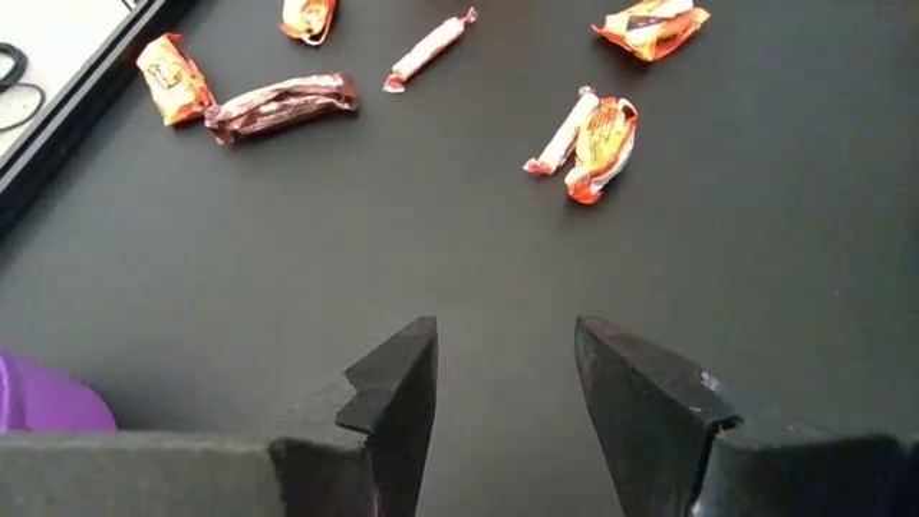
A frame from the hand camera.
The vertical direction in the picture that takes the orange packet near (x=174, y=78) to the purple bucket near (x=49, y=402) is down.
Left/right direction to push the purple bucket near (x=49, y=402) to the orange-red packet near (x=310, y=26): right.
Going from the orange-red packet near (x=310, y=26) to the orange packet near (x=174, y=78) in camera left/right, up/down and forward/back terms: 86 mm left, 48 mm down and 26 mm back.
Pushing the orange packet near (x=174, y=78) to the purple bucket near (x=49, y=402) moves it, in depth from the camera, closer
